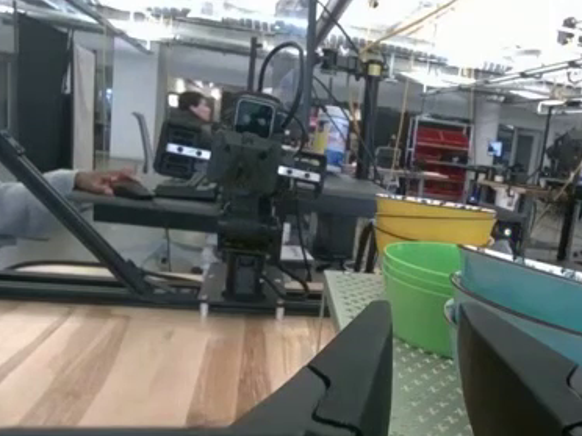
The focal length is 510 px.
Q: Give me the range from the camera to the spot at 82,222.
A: Close to 0.744 m.
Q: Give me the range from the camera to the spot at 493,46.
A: Close to 4.656 m.
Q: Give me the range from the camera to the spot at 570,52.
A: Close to 4.641 m.
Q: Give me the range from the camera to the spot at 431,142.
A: Close to 4.634 m.
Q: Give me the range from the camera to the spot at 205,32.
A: Close to 4.787 m.
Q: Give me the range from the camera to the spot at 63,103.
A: Close to 4.083 m.
